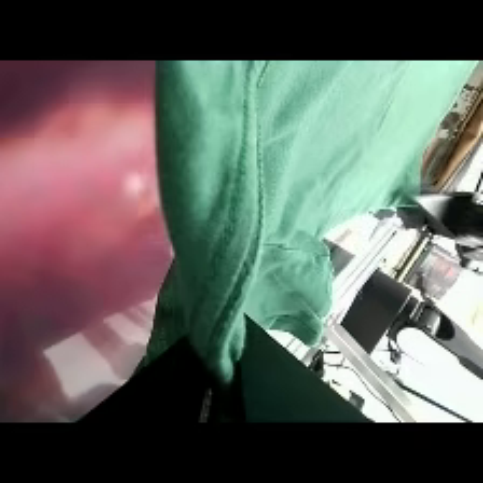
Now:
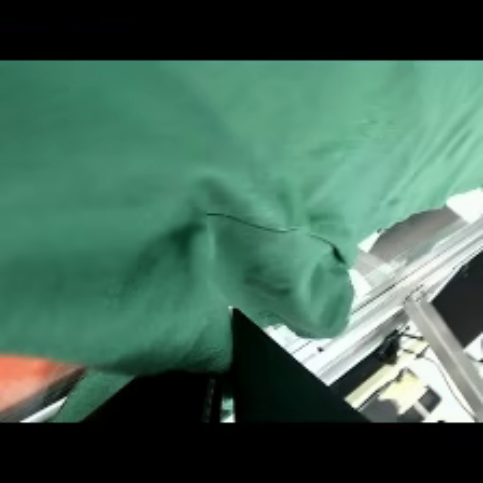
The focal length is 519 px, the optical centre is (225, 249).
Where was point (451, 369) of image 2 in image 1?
[364, 373]
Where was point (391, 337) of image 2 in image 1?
[316, 357]
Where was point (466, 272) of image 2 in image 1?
[361, 296]
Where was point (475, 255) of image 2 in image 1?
[365, 282]
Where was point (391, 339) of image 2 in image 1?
[317, 358]
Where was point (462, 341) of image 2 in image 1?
[367, 350]
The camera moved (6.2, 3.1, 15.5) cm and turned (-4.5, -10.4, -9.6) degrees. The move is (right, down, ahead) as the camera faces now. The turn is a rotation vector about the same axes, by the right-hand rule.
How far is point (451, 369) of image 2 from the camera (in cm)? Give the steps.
In image 1: (364, 373)
Lens distortion: small
With the camera's turn undone = (364, 373) rotated by (4.5, 10.4, 9.6) degrees = (446, 368)
Parallax in x = 446 − 451 = -5 px, too small to triangulate
Depth ≈ 48.7 cm
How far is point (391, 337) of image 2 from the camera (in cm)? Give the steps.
In image 1: (316, 357)
Lens distortion: small
With the camera's turn undone = (316, 357) rotated by (4.5, 10.4, 9.6) degrees = (398, 341)
Parallax in x = 398 − 391 = 7 px, too small to triangulate
Depth ≈ 68.0 cm
